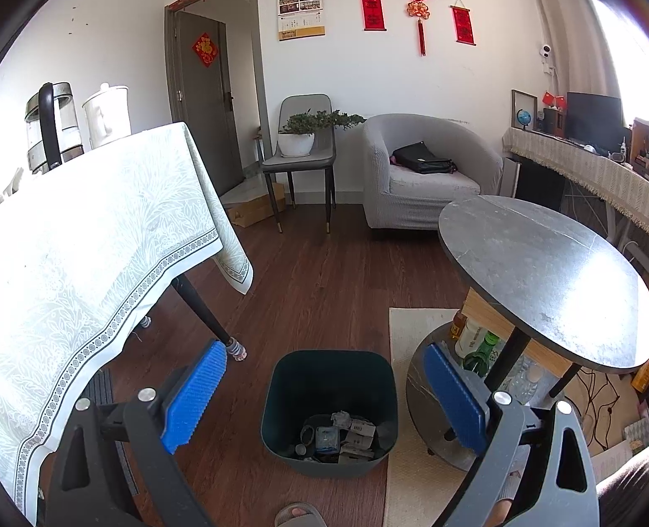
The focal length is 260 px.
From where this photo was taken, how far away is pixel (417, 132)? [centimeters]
140.6
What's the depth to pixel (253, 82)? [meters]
2.276
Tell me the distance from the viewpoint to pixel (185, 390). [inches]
2.9
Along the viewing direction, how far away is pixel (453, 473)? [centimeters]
41.4
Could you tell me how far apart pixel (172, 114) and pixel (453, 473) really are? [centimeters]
268.3
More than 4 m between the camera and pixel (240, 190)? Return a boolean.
False
